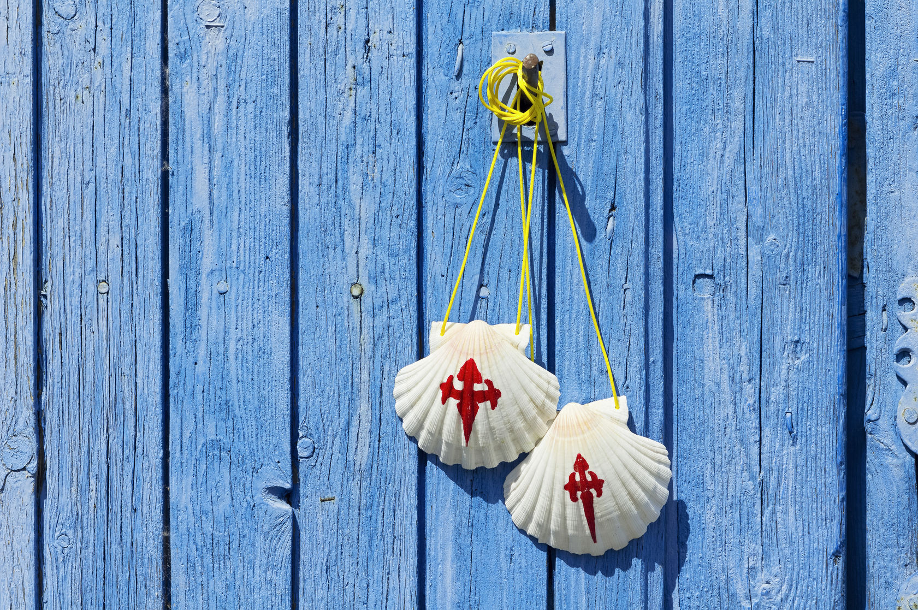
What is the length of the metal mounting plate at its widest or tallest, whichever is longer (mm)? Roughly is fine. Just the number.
73
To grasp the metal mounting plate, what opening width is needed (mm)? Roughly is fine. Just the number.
44
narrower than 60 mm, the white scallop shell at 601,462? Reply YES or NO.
NO.
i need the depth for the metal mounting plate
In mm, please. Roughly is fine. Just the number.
514
